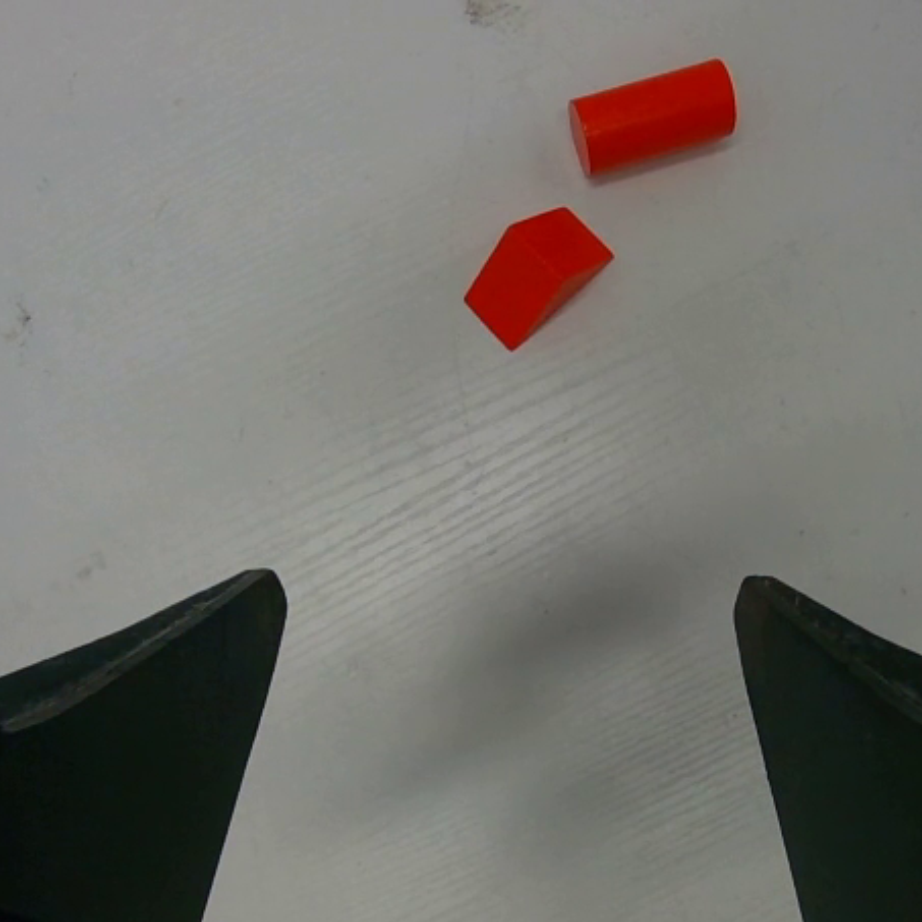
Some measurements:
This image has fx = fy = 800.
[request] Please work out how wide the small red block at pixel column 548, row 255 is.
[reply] 28 millimeters.
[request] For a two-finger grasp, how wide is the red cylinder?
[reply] 23 millimeters.
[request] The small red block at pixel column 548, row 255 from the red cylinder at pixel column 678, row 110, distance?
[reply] 63 millimeters.
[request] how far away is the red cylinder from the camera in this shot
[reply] 250 millimeters.
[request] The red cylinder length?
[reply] 52 millimeters.
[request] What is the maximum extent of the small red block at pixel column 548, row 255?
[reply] 44 millimeters.
